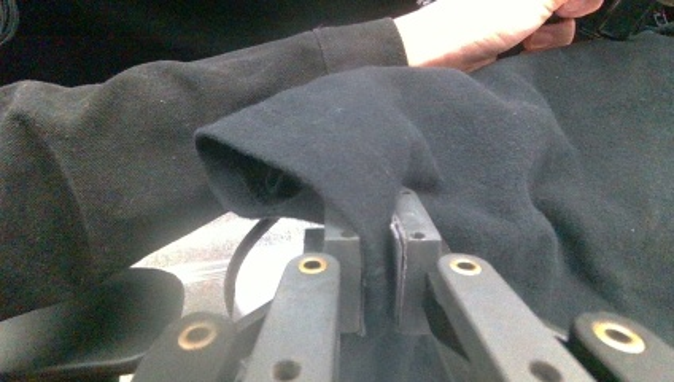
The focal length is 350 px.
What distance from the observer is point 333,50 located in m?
0.192

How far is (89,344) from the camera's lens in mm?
247

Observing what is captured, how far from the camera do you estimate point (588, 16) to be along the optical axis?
207mm

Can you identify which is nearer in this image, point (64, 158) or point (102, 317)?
point (64, 158)

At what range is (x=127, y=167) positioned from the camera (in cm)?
18.6

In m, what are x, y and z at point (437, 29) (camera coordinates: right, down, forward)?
(0.057, -0.089, 0.191)

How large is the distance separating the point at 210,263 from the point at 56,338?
1122 mm

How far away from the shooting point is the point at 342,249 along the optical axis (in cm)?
8.2

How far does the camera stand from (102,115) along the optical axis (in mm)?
183

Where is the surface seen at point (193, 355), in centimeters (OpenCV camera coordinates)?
(-2.2, 2.5, 5.2)

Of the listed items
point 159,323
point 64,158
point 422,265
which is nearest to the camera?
point 422,265

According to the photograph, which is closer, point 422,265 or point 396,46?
point 422,265

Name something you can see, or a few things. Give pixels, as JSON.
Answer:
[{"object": "cloth", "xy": [444, 136]}]

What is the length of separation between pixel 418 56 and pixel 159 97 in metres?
0.145

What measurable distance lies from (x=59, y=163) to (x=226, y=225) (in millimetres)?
1381

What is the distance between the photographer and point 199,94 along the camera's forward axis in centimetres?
19.0

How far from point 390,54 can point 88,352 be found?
0.284 meters

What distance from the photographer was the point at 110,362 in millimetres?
238
